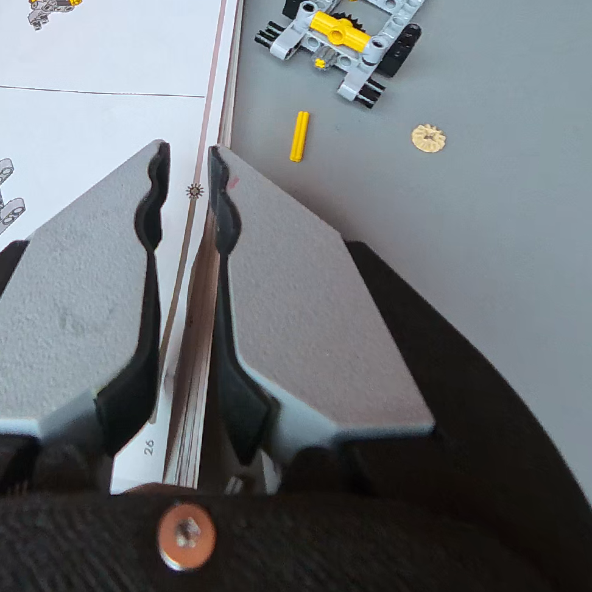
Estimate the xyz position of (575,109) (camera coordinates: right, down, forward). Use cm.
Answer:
(11.5, -8.2, 22.6)

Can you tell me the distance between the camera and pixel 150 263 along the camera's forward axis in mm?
89

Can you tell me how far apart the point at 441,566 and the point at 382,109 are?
0.608 feet

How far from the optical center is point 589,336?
0.20m

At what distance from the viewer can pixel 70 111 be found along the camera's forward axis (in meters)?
0.17

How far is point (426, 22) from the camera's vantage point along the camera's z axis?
22.8 centimetres

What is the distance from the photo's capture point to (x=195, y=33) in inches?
7.37

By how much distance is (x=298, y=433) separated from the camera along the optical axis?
0.07m

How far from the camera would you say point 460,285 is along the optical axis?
192 millimetres

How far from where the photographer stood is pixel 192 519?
57 millimetres

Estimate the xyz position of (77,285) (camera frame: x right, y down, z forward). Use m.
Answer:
(-0.038, -0.002, 0.080)

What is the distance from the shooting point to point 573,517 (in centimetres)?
6.9

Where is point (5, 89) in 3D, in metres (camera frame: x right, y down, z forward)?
(-0.122, -0.086, 0.173)

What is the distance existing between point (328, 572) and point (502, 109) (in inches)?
8.37
